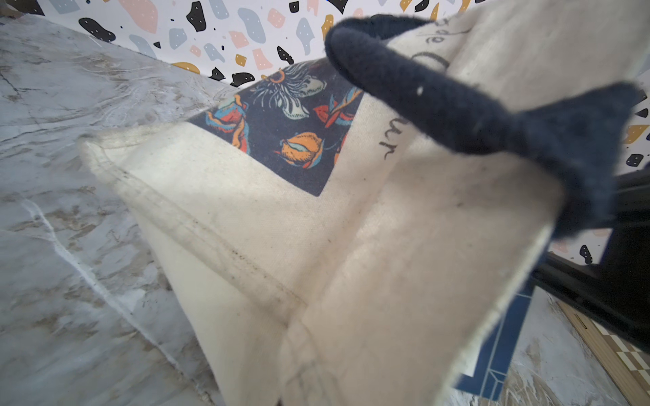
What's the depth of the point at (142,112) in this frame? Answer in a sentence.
I'd estimate 325 mm.

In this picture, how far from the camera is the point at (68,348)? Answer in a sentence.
It's about 161 mm away.

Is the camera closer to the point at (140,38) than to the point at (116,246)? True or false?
false

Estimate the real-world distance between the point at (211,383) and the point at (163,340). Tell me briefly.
Estimated: 51 mm.

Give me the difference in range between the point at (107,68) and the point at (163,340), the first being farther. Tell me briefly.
Estimated 167 mm.

